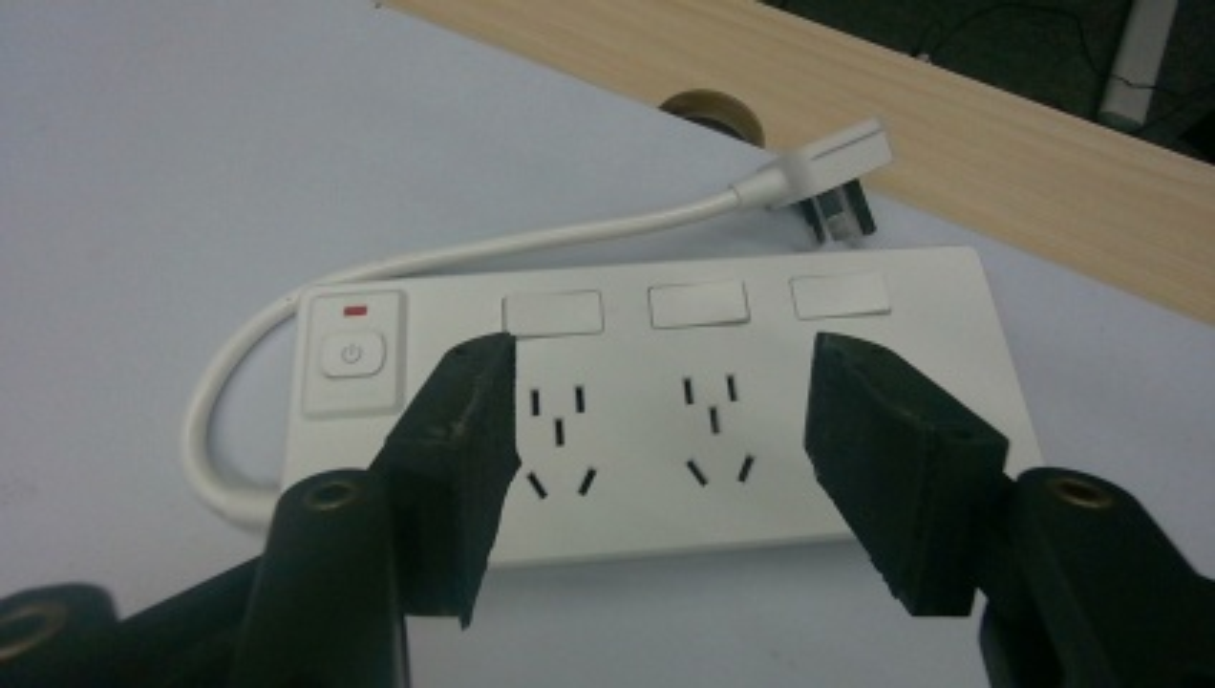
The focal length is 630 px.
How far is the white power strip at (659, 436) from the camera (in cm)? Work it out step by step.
Physical span: about 8.4 cm
Edge pixels: (649, 264), (667, 550)
Span in pixels = sqrt((667 - 649)^2 + (550 - 264)^2) = 287 px
Depth = focal length * physical span / span in pixels = 630 * 8.4 / 287 = 18.4 cm
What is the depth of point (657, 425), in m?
0.18
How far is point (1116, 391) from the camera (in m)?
0.21
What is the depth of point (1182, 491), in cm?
19.8
